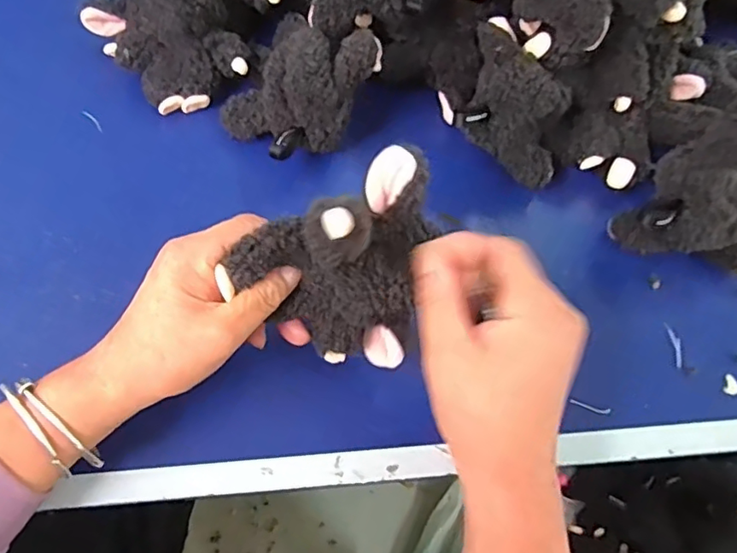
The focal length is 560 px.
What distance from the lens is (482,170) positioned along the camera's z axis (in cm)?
49.5

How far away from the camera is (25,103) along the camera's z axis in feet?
1.34

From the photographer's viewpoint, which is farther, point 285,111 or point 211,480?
point 285,111

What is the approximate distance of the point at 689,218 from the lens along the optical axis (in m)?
0.43

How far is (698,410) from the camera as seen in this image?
430 mm

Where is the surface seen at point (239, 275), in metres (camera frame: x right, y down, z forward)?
(-0.070, 0.000, 0.288)

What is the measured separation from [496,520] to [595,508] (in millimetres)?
660

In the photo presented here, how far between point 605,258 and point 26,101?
1.521 feet

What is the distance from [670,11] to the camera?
1.324 feet

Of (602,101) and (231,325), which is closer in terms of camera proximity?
(231,325)

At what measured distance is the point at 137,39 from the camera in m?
0.43

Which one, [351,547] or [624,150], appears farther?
[351,547]

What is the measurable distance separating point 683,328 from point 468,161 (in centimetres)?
19.6

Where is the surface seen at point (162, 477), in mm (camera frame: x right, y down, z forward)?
(-131, 126, 333)

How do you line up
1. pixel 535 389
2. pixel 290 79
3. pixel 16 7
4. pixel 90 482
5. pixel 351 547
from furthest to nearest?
1. pixel 351 547
2. pixel 16 7
3. pixel 290 79
4. pixel 90 482
5. pixel 535 389

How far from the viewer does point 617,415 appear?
0.42 metres

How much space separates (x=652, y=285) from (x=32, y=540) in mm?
492

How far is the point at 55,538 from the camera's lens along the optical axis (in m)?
0.38

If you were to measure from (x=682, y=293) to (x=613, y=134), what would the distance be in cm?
12.6

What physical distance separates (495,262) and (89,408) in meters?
0.22

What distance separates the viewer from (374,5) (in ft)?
1.36

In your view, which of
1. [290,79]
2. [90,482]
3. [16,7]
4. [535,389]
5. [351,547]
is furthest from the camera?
[351,547]

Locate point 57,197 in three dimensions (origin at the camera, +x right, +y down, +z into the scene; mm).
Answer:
(-238, -60, 391)
